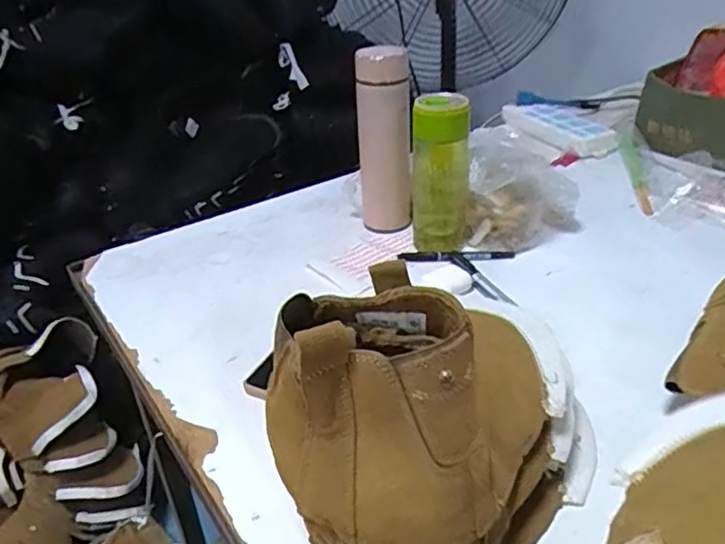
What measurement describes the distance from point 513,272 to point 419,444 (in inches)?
18.07

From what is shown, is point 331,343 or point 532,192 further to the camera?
point 532,192

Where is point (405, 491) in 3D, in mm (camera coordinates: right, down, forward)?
(23, 118, 333)

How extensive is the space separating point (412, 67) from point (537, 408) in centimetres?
130.0

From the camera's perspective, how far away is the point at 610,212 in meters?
0.87

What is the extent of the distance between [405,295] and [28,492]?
4.222ft

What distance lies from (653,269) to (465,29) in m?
0.93

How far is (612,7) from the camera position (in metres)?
1.45

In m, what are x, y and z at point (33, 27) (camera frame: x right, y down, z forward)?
(-0.744, -0.553, 1.397)

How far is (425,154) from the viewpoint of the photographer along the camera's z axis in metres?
0.77

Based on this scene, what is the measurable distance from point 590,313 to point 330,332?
0.47 m

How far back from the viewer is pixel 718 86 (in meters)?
0.93

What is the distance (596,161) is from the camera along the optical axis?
1044mm

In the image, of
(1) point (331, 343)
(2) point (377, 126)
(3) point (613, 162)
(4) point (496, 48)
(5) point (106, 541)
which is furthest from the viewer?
(4) point (496, 48)

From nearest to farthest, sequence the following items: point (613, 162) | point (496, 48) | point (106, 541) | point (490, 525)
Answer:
point (490, 525)
point (613, 162)
point (106, 541)
point (496, 48)

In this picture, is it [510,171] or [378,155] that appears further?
[378,155]

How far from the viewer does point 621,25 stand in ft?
4.88

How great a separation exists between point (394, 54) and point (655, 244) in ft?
1.35

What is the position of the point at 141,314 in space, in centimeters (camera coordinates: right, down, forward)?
(-31.0, 6.0, 87.0)

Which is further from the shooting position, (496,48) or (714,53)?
(496,48)

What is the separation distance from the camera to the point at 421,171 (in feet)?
2.58

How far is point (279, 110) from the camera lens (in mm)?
1931

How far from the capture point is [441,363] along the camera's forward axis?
31.2 cm
